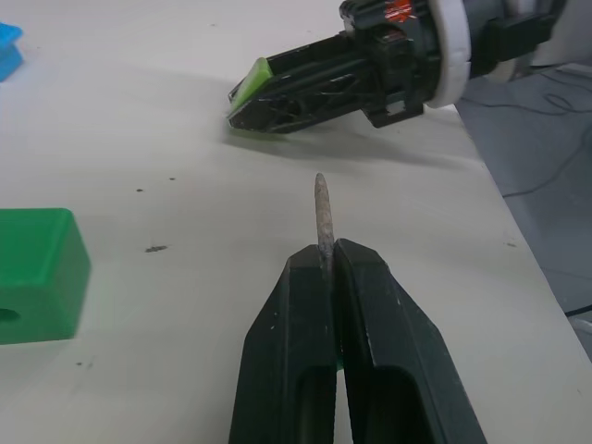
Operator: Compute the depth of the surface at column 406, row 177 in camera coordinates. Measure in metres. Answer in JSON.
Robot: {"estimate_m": 0.198}
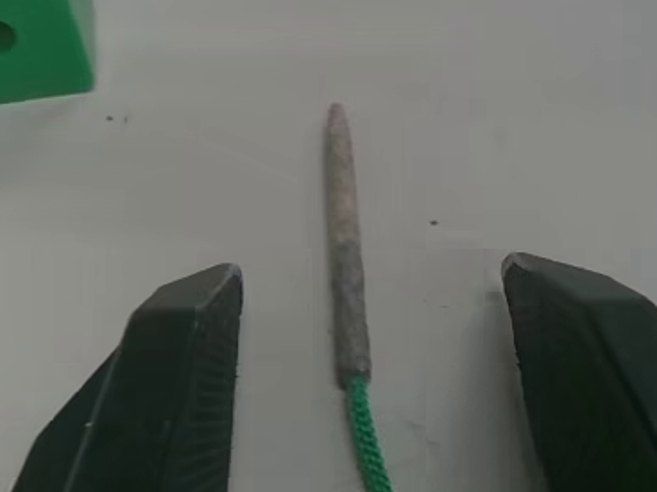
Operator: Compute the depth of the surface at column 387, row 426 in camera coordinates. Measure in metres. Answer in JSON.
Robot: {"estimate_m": 0.094}
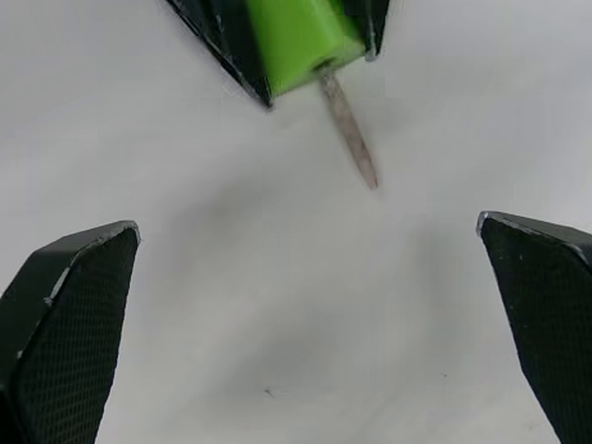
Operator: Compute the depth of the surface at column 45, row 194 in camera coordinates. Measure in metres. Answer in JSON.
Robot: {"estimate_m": 0.132}
